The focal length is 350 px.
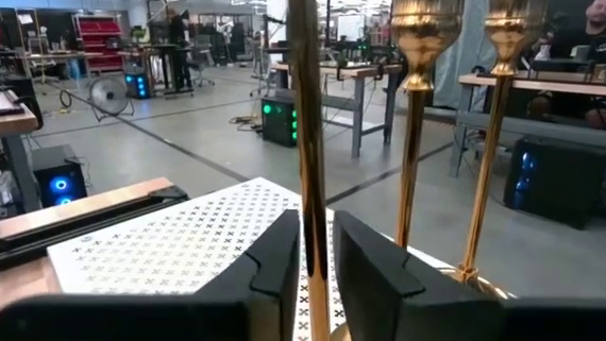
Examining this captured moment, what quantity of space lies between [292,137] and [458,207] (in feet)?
5.729

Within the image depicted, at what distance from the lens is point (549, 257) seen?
6.274ft

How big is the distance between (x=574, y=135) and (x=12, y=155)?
3.260m

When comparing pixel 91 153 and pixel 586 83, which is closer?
pixel 586 83

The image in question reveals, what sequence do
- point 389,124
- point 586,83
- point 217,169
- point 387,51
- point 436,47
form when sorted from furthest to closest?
point 389,124 > point 387,51 > point 217,169 > point 586,83 > point 436,47

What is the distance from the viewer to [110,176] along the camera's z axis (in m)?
2.858

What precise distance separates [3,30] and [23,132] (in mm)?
4901

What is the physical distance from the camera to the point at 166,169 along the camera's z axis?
9.900 ft

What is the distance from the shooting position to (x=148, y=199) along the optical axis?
0.657 metres

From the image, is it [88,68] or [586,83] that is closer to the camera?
[586,83]

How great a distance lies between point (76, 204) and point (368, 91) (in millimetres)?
4156

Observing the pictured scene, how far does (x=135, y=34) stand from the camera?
5.323m

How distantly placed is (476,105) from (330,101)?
140.6cm

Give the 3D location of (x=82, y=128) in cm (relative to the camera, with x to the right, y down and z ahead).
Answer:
(-284.2, -54.8, 426.7)

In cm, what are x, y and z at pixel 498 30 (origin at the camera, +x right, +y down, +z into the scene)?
(9.0, -6.5, 16.1)

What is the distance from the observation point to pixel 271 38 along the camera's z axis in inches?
177.52

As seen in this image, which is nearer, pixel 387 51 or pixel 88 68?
pixel 387 51

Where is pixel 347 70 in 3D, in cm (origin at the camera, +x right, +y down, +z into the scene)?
(38.4, -87.8, 302.9)

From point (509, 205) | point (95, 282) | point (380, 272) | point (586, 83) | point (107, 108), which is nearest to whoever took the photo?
point (380, 272)

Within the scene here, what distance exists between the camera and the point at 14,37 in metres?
4.808

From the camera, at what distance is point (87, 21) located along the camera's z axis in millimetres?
5126

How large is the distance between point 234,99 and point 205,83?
985 mm

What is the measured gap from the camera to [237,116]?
185.17 inches
